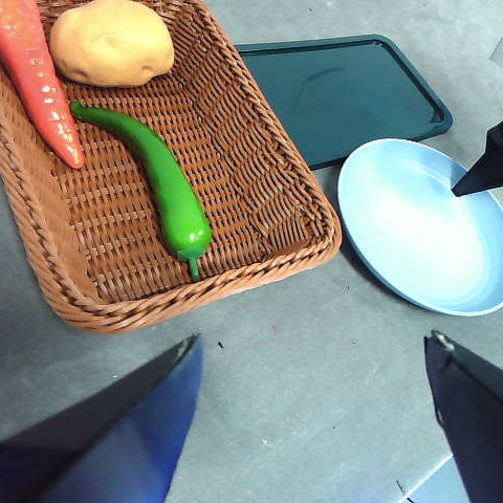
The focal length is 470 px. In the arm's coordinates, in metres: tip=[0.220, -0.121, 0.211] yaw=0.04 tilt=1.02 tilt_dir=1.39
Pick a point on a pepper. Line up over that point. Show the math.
Pepper: pixel (162, 183)
Where the gripper would land: (204, 480)
Error right in the picture ≈ -0.061 m
Error up in the picture ≈ 0.178 m
Picture right, in the arm's axes = (cos(yaw), sin(yaw)) = (cos(0.04), sin(0.04)) = (0.999, 0.040)
Picture up, in the arm's axes = (-sin(yaw), cos(yaw)) = (-0.040, 0.999)
Move = error right · picture right + error up · picture up = -0.061 · (0.999, 0.040) + 0.178 · (-0.040, 0.999) = (-0.068, 0.175) m
New position = tip + move = (0.220, -0.121) + (-0.068, 0.175) = (0.152, 0.054) m
Distance to move = √((-0.068)² + 0.175²) = 0.188 m
Already lined up (within 0.02 m)? 0.188 ≥ 0.02, so no
